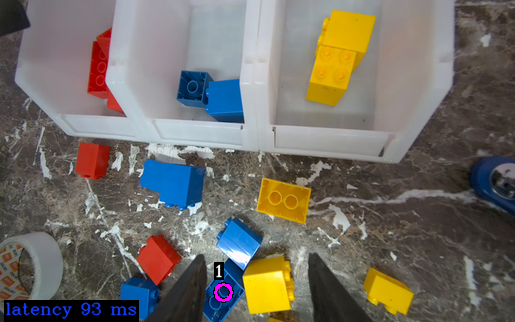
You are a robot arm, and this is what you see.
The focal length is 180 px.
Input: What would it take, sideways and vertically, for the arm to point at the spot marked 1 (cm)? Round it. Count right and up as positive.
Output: (-3, -11)
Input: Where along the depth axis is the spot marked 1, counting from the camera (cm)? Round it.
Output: 18
